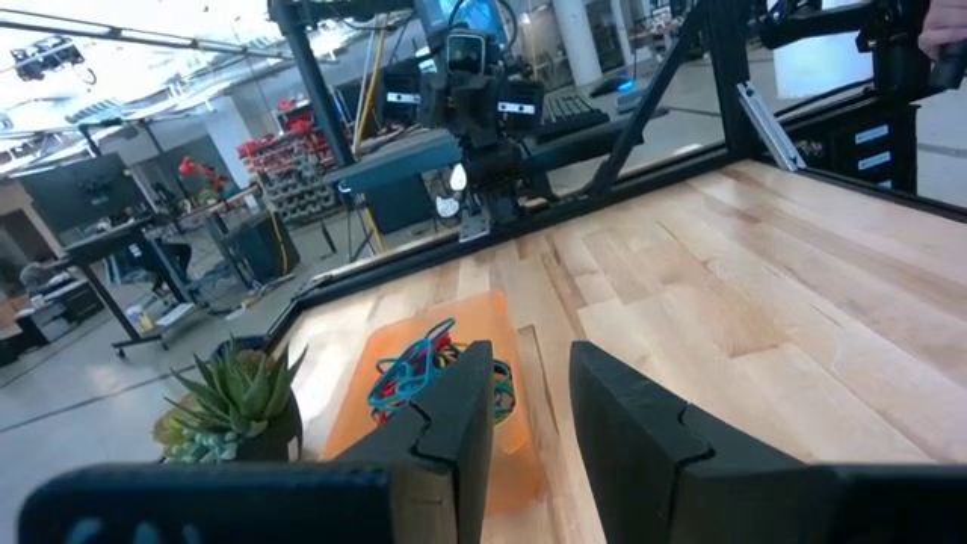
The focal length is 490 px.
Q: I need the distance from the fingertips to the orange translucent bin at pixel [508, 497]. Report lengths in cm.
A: 16.9
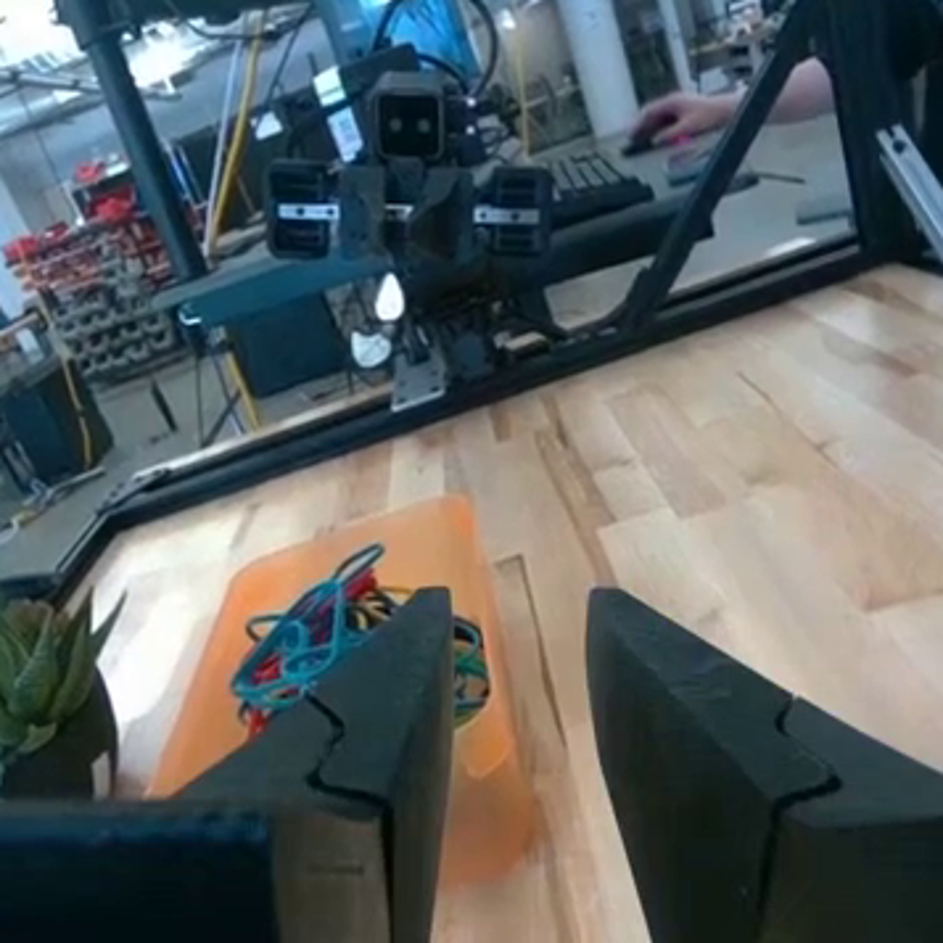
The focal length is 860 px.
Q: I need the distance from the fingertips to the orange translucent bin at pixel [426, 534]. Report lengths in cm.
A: 28.8
